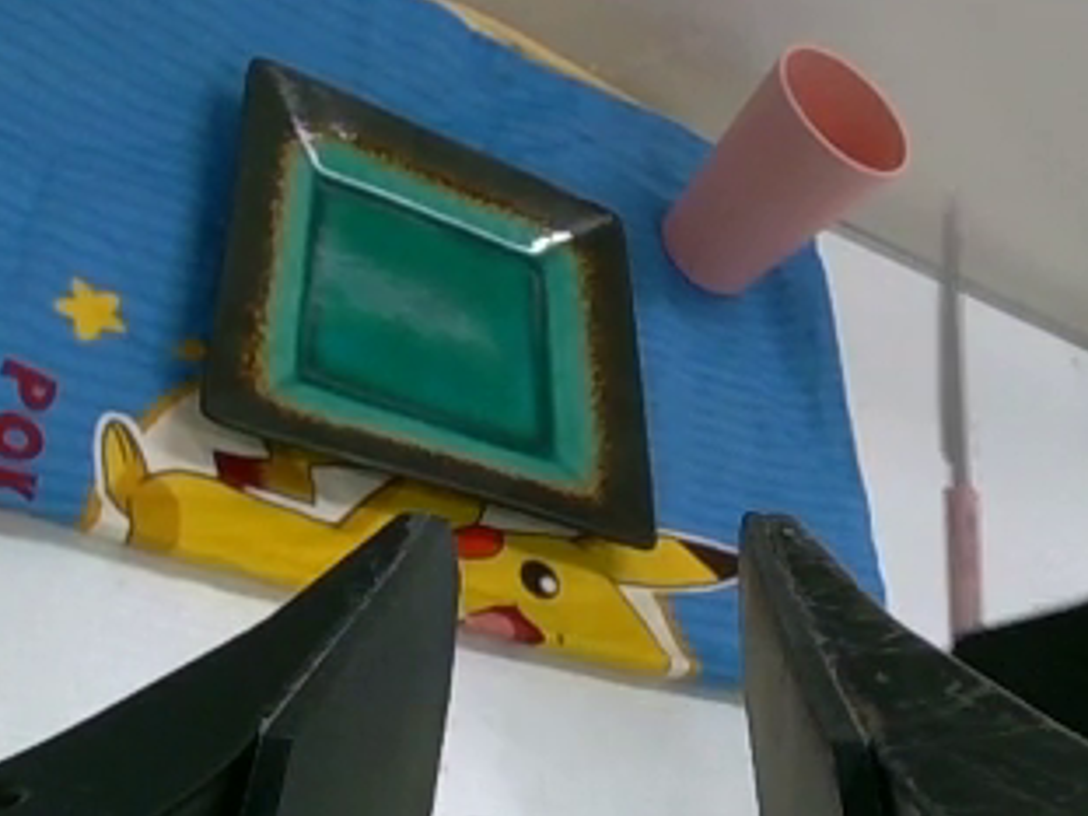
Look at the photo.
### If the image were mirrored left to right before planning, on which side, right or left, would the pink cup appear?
Left

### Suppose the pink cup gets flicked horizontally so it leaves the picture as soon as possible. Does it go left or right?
Right

